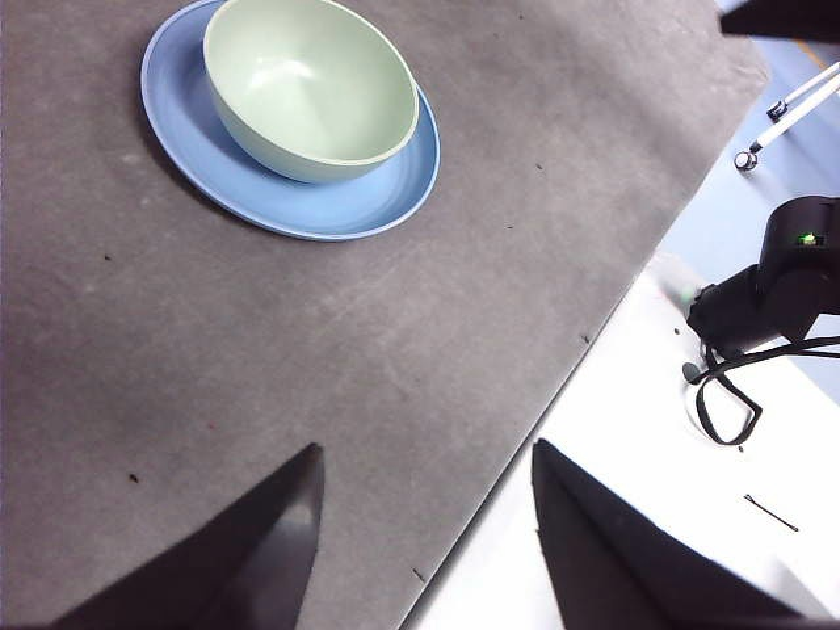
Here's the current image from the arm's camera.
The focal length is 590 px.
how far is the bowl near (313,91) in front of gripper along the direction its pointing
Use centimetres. 36.9cm
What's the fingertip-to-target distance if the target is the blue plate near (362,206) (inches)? 12.5in
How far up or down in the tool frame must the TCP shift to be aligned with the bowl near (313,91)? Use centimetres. Up by 7.2cm
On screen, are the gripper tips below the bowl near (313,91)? Yes
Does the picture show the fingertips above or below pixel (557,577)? Above
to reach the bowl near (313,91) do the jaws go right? No
